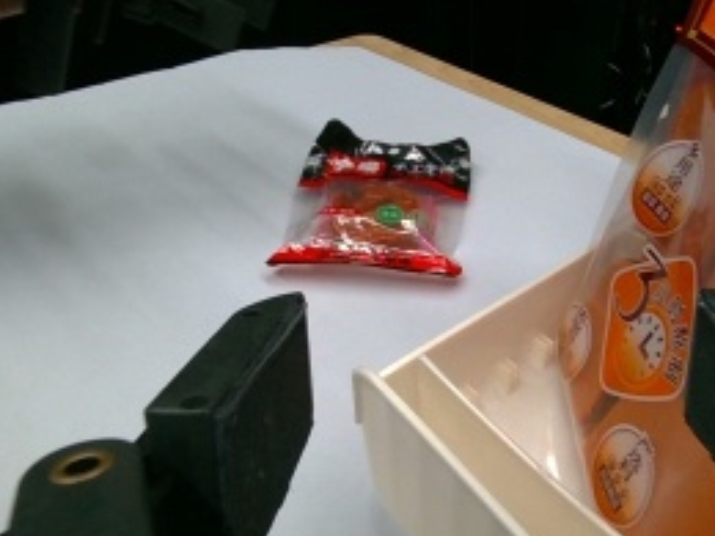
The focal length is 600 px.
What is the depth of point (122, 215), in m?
0.39
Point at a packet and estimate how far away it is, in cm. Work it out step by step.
Position in the image: (380, 188)
Edge pixels: (297, 191), (455, 207)
Span in the image = sqrt((455 - 297)**2 + (207 - 191)**2) = 159 px
Physical span ~ 11.0 cm
Depth = focal length * physical span / span in the image = 600 * 11.0 / 159 = 41.5 cm
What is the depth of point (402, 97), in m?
0.55
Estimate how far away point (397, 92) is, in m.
0.56
